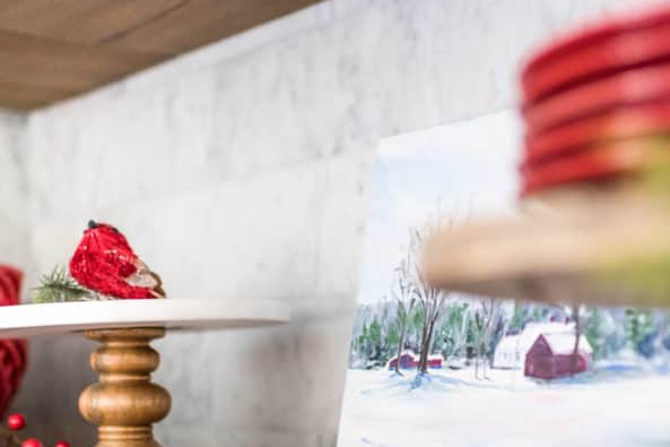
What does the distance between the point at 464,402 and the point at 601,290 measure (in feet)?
1.39

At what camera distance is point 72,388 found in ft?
5.13

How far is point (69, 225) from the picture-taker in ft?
5.39

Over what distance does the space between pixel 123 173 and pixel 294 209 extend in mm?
364

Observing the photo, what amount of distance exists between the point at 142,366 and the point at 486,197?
33 cm

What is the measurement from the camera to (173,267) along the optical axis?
1.43m

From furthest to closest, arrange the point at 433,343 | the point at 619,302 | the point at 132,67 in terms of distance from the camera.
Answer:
the point at 132,67 → the point at 433,343 → the point at 619,302

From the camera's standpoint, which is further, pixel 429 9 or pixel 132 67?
pixel 132 67

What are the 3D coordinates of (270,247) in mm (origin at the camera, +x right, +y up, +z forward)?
(-67, -25, 1282)

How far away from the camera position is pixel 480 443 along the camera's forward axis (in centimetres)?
90

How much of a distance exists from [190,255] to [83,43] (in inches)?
10.5

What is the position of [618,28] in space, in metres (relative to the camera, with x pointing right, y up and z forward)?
(0.11, 0.08, 0.50)

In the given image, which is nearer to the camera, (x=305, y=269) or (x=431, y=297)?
(x=431, y=297)

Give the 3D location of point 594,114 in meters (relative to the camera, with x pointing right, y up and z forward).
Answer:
(0.10, 0.04, 0.50)

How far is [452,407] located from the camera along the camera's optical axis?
937 millimetres

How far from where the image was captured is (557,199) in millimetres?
544

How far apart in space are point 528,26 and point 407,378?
0.98ft

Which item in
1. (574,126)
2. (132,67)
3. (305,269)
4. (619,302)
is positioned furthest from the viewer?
(132,67)

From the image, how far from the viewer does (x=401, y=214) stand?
105 centimetres

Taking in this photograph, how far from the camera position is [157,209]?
1466 mm

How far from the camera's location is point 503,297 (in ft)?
1.85

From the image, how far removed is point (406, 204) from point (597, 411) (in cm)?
28

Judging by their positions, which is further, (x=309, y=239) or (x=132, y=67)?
(x=132, y=67)
